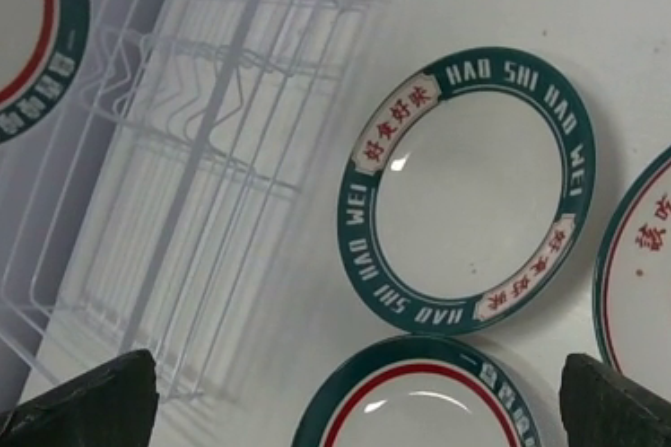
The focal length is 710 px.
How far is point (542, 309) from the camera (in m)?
0.437
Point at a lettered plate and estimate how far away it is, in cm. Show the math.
Location: (467, 178)
Endpoints: (390, 323), (541, 59)
Size in pixels = √((541 - 390)² + (323 - 59)²) = 304 px
Physical size ≈ 19.9 cm
Distance = focal length · physical size / size in pixels = 710 · 19.9 / 304 = 46.5 cm
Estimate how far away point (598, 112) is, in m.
0.443
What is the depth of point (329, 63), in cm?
61.0
